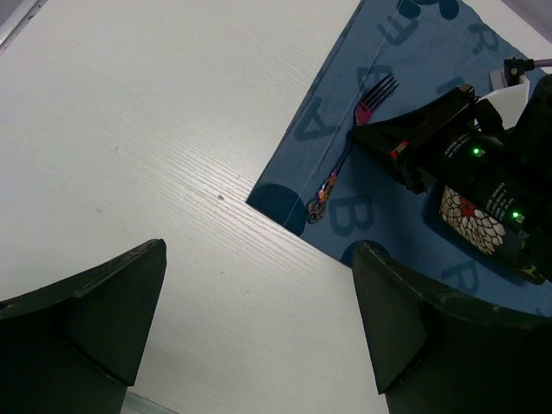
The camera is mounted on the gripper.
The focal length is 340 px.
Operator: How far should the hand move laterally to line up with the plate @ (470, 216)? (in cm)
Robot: right: 26.6 cm
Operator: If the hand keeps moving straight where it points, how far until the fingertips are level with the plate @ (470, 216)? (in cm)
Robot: about 19.1 cm
